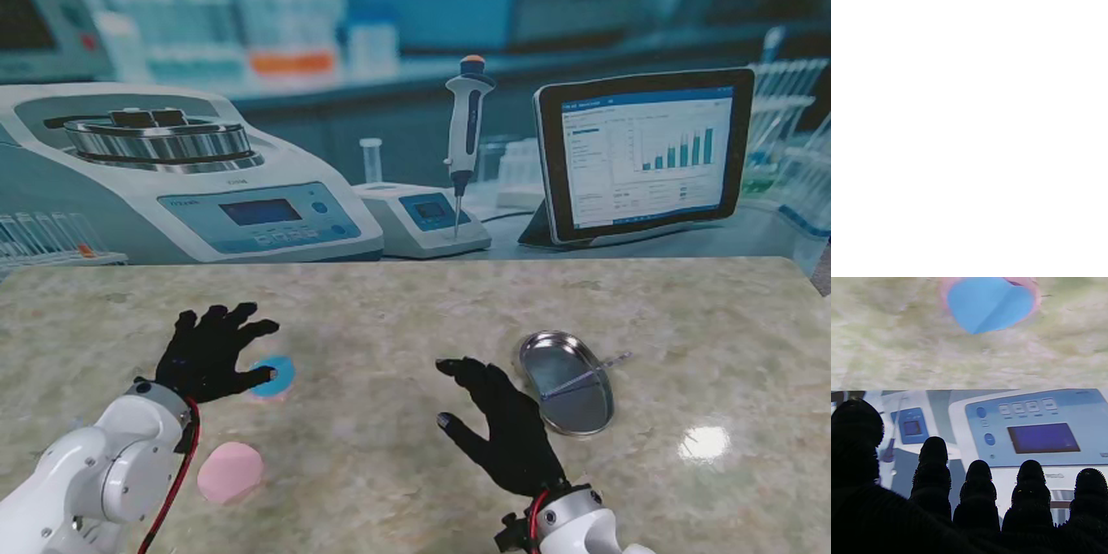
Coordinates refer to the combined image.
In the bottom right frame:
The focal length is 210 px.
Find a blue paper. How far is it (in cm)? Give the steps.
Location: (990, 304)
Edge pixels: (951, 309), (1033, 295)
Span in the image = √((1033 - 951)² + (309 - 295)²) = 83 px
Physical span ≈ 7.7 cm
Depth = focal length · physical span / span in the image = 210 · 7.7 / 83 = 19.5 cm
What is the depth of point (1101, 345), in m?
0.256
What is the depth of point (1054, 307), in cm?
19.6
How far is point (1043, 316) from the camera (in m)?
0.209
